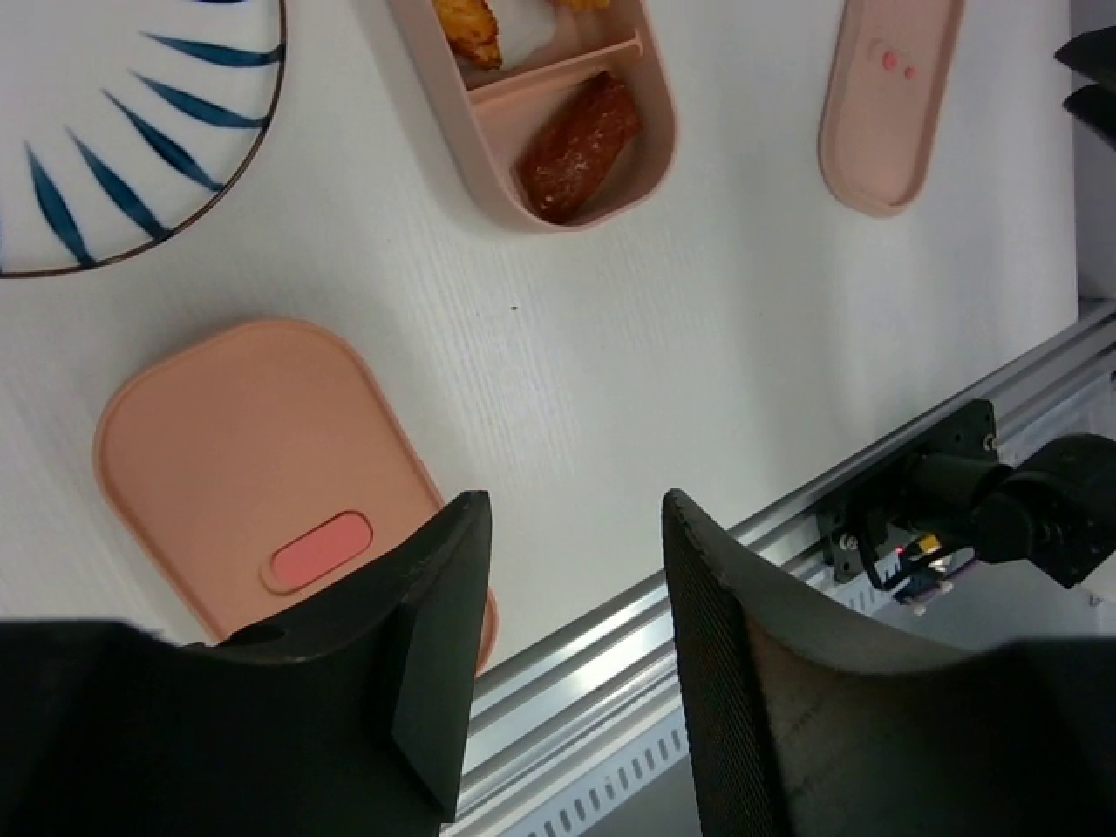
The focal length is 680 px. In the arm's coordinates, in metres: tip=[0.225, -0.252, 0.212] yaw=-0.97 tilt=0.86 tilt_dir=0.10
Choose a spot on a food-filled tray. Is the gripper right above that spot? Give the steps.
Food-filled tray: pixel (548, 95)
Going straight down, the gripper lands at: (398, 423)
Offset right in the image ≈ 0.088 m
Offset up in the image ≈ 0.150 m
Image right, in the arm's axes = (cos(yaw), sin(yaw)) = (cos(-0.97), sin(-0.97)) = (0.565, -0.825)
Image up, in the arm's axes = (-sin(yaw), cos(yaw)) = (0.825, 0.565)
Move = offset right × image right + offset up × image up = 0.088 × (0.565, -0.825) + 0.150 × (0.825, 0.565) = (0.173, 0.012) m
New position = tip + move = (0.225, -0.252) + (0.173, 0.012) = (0.398, -0.240) m
Length of the move = √(0.173² + 0.012²) = 0.173 m
Lined up (within 0.02 m)? 0.173 ≥ 0.02, so no
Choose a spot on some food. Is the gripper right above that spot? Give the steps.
Food: pixel (567, 161)
Going straight down, the gripper lands at: (398, 423)
Offset right in the image ≈ 0.093 m
Offset up in the image ≈ 0.117 m
Image right, in the arm's axes = (cos(yaw), sin(yaw)) = (cos(-0.97), sin(-0.97)) = (0.565, -0.825)
Image up, in the arm's axes = (-sin(yaw), cos(yaw)) = (0.825, 0.565)
Move = offset right × image right + offset up × image up = 0.093 × (0.565, -0.825) + 0.117 × (0.825, 0.565) = (0.149, -0.011) m
New position = tip + move = (0.225, -0.252) + (0.149, -0.011) = (0.374, -0.263) m
Length of the move = √(0.149² + (-0.011)²) = 0.149 m
Lined up (within 0.02 m)? 0.149 ≥ 0.02, so no
